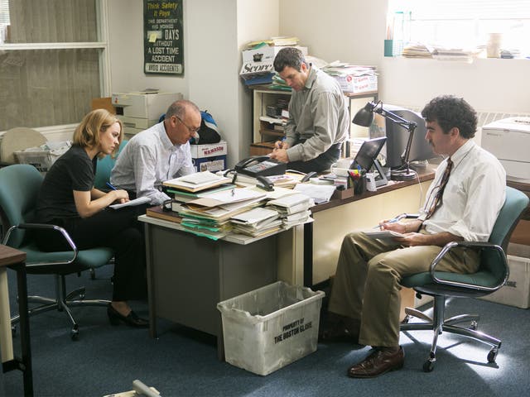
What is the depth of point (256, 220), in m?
3.053
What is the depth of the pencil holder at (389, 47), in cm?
512.1
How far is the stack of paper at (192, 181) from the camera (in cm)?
328.1
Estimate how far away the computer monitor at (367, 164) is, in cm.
378.1
